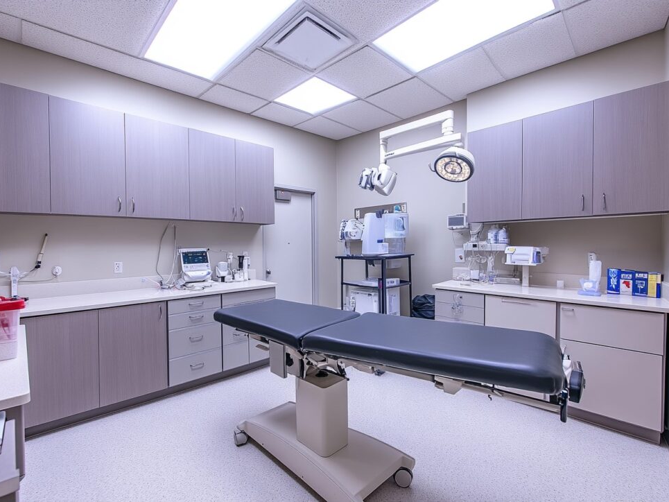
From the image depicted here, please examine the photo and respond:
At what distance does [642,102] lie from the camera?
2210 millimetres

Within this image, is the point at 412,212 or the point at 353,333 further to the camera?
the point at 412,212

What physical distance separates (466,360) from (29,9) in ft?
10.6

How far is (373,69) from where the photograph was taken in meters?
2.90

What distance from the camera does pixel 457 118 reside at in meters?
3.61

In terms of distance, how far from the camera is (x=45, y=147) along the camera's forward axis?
2.44 meters

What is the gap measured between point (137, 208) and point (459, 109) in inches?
132

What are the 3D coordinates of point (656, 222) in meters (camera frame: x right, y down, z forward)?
(2.48, -0.22, 2.50)

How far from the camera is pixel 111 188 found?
2.71m

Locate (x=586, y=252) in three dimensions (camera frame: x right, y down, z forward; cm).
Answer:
(218, 1, 283)

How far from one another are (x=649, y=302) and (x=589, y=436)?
0.98m

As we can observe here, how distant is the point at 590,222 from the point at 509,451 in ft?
6.58

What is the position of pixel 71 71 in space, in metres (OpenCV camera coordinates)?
(-2.16, -1.48, 2.76)

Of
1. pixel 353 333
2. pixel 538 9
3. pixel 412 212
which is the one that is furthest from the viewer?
pixel 412 212

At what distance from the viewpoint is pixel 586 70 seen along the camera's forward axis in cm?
270

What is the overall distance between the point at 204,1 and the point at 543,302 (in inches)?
125

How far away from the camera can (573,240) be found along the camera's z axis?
2897mm

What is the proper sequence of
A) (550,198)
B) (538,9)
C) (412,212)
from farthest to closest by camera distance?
(412,212) > (550,198) > (538,9)

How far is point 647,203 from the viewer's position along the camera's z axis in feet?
7.26

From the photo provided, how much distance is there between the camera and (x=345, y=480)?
61.5 inches

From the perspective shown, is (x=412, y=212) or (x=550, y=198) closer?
(x=550, y=198)

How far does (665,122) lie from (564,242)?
3.68 ft

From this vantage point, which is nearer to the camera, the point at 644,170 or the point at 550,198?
the point at 644,170
